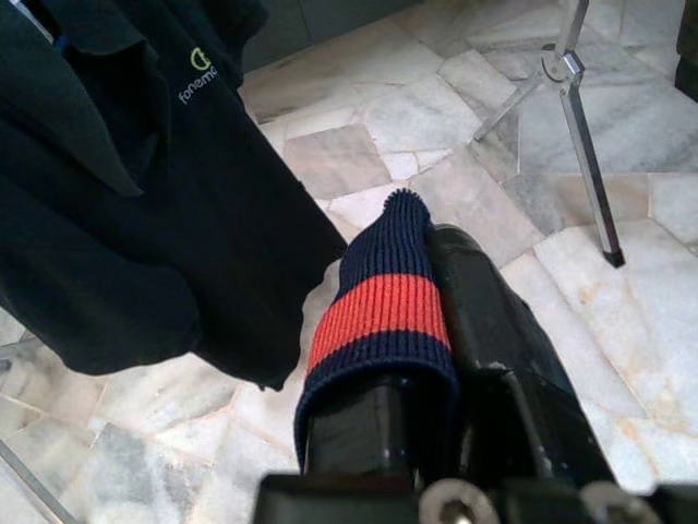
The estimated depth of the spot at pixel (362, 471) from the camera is 66 mm.
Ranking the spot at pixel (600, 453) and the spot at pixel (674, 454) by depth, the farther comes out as the spot at pixel (674, 454).
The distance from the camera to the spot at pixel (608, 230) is 799 mm.
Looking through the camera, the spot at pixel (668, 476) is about 648 mm away.
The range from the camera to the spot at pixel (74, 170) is 354 mm.
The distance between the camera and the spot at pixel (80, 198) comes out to 365 mm.
